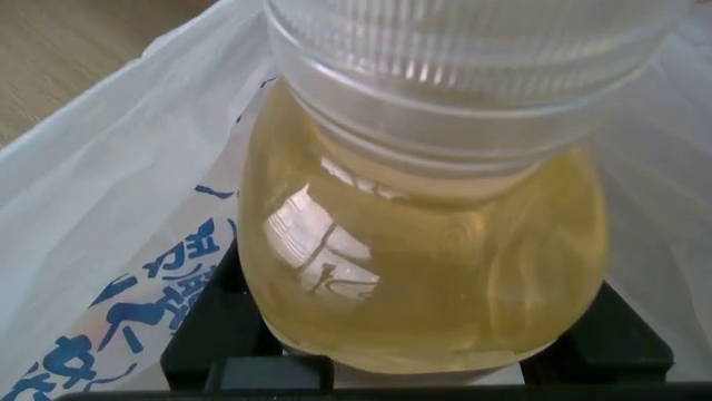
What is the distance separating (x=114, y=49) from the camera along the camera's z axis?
0.29 m

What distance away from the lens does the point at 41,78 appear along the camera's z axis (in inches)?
10.46

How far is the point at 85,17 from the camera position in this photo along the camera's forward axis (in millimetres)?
312

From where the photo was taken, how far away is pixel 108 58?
281 millimetres

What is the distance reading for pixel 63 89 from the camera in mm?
260
